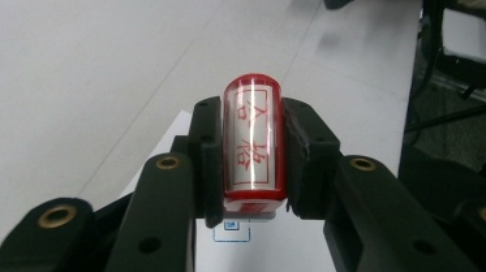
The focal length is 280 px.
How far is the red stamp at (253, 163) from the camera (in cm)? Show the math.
Actual size: about 5.2 cm
Opposite edges: (252, 73), (255, 212)
Size in the image = sqrt((255 - 252)^2 + (212 - 73)^2) = 139 px
Distance from the camera = focal length * actual size / size in the image = 280 * 5.2 / 139 = 10.5 cm
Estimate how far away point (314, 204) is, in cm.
8.9
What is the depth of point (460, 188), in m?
0.300
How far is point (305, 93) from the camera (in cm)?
24.3
